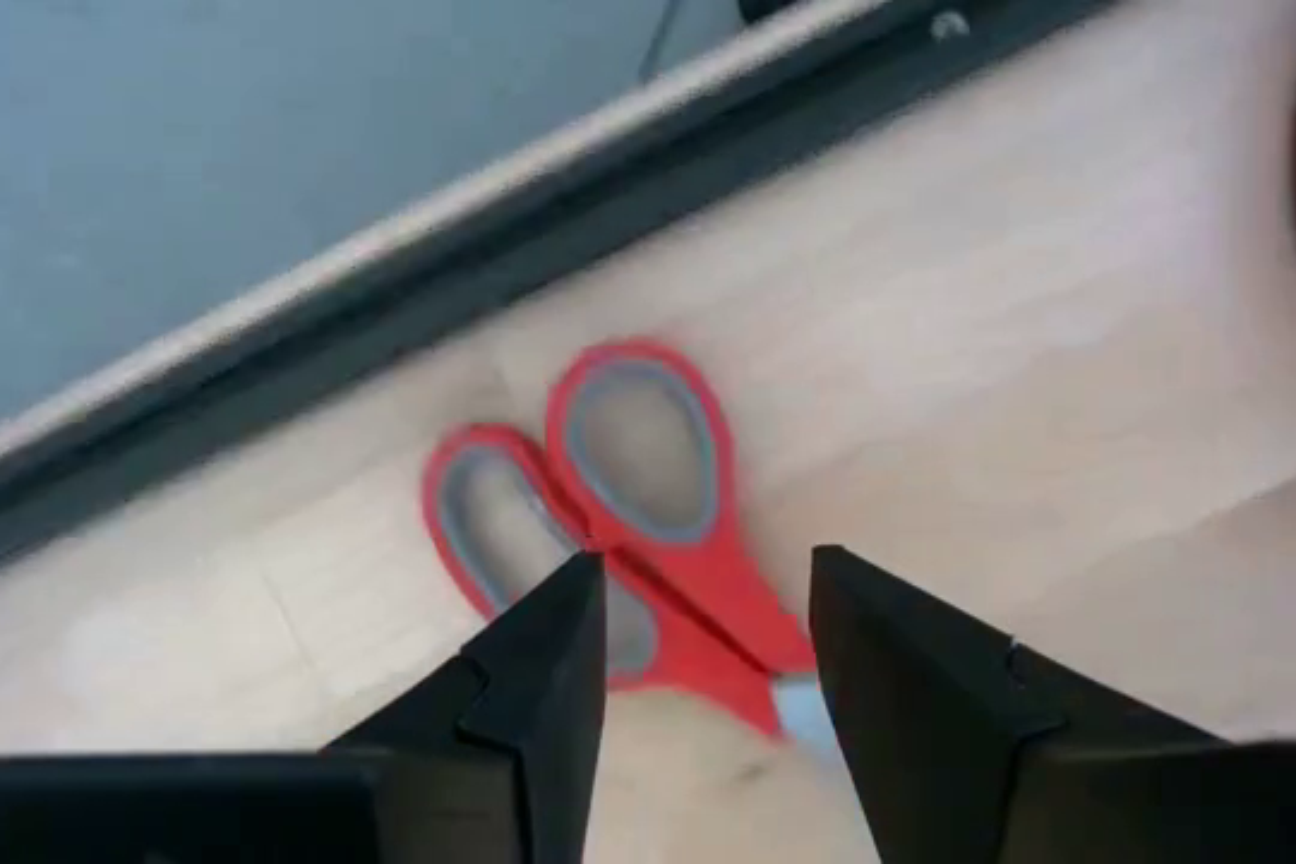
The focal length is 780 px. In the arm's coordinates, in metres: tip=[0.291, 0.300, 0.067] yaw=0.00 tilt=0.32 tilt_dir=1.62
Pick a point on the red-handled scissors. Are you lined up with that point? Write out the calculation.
Red-handled scissors: pixel (637, 541)
Where the gripper would land: (680, 514)
Offset right in the image ≈ -0.010 m
Offset up in the image ≈ -0.006 m
Image right, in the arm's axes = (cos(yaw), sin(yaw)) = (cos(0.00), sin(0.00)) = (1.000, 0.000)
Image up, in the arm's axes = (-sin(yaw), cos(yaw)) = (0.000, 1.000)
Move = offset right × image right + offset up × image up = -0.010 × (1.000, 0.000) + (-0.006) × (0.000, 1.000) = (-0.010, -0.006) m
Goal = tip + move = (0.291, 0.300) + (-0.010, -0.006) = (0.281, 0.294) m
Length of the move = √((-0.010)² + (-0.006)²) = 0.012 m
Lined up (within 0.02 m)? 0.012 < 0.02, so yes
